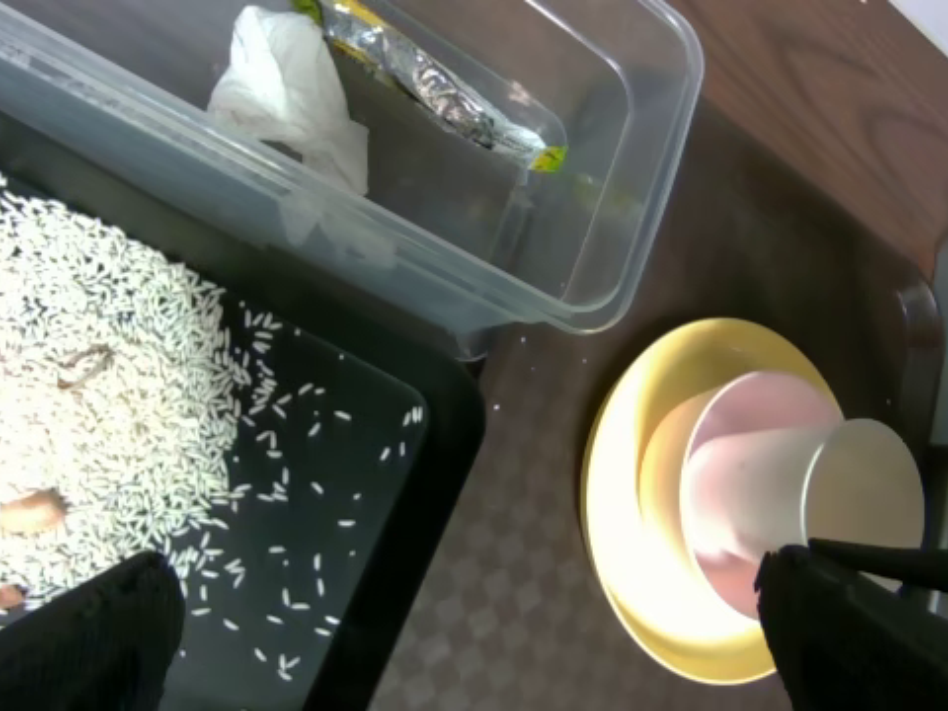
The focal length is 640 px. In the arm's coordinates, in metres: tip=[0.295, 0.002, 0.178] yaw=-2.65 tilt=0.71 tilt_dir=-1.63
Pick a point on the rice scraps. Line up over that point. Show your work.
Rice scraps: at (28, 356)
Where the gripper would land: (276, 492)
Offset right in the picture ≈ -0.090 m
Offset up in the picture ≈ 0.050 m
Picture right, in the arm's axes = (cos(yaw), sin(yaw)) = (cos(-2.65), sin(-2.65)) = (-0.882, -0.472)
Picture up, in the arm's axes = (-sin(yaw), cos(yaw)) = (0.472, -0.882)
Move = offset right × picture right + offset up × picture up = -0.090 × (-0.882, -0.472) + 0.050 × (0.472, -0.882) = (0.103, -0.002) m
New position = tip + move = (0.295, 0.002) + (0.103, -0.002) = (0.398, 0.000) m
Length of the move = √(0.103² + (-0.002)²) = 0.103 m
Lined up before moving (within 0.02 m)? 0.103 ≥ 0.02, so no
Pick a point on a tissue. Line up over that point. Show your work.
Tissue: at (291, 99)
Where the gripper would land: (276, 492)
Offset right in the picture ≈ -0.006 m (as if seen from straight overhead; perspective puts the point's pixel right of the landing spot)
Offset up in the picture ≈ 0.153 m
Picture right, in the arm's axes = (cos(yaw), sin(yaw)) = (cos(-2.65), sin(-2.65)) = (-0.882, -0.472)
Picture up, in the arm's axes = (-sin(yaw), cos(yaw)) = (0.472, -0.882)
Move = offset right × picture right + offset up × picture up = -0.006 × (-0.882, -0.472) + 0.153 × (0.472, -0.882) = (0.078, -0.132) m
New position = tip + move = (0.295, 0.002) + (0.078, -0.132) = (0.373, -0.130) m
Length of the move = √(0.078² + (-0.132)²) = 0.153 m
Lined up before moving (within 0.02 m)? 0.153 ≥ 0.02, so no
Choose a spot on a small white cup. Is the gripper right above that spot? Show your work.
Small white cup: at (759, 502)
Where the gripper would land: (276, 492)
Offset right in the picture ≈ 0.194 m
Offset up in the picture ≈ -0.003 m
Picture right, in the arm's axes = (cos(yaw), sin(yaw)) = (cos(-2.65), sin(-2.65)) = (-0.882, -0.472)
Picture up, in the arm's axes = (-sin(yaw), cos(yaw)) = (0.472, -0.882)
Move = offset right × picture right + offset up × picture up = 0.194 × (-0.882, -0.472) + (-0.003) × (0.472, -0.882) = (-0.173, -0.089) m
New position = tip + move = (0.295, 0.002) + (-0.173, -0.089) = (0.122, -0.087) m
Length of the move = √((-0.173)² + (-0.089)²) = 0.195 m
Lined up (within 0.02 m)? 0.195 ≥ 0.02, so no
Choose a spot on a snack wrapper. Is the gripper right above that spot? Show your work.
Snack wrapper: at (441, 89)
Where the gripper would land: (276, 492)
Offset right in the picture ≈ 0.050 m
Offset up in the picture ≈ 0.163 m
Picture right, in the arm's axes = (cos(yaw), sin(yaw)) = (cos(-2.65), sin(-2.65)) = (-0.882, -0.472)
Picture up, in the arm's axes = (-sin(yaw), cos(yaw)) = (0.472, -0.882)
Move = offset right × picture right + offset up × picture up = 0.050 × (-0.882, -0.472) + 0.163 × (0.472, -0.882) = (0.033, -0.167) m
New position = tip + move = (0.295, 0.002) + (0.033, -0.167) = (0.328, -0.165) m
Length of the move = √(0.033² + (-0.167)²) = 0.170 m
Lined up (within 0.02 m)? 0.170 ≥ 0.02, so no
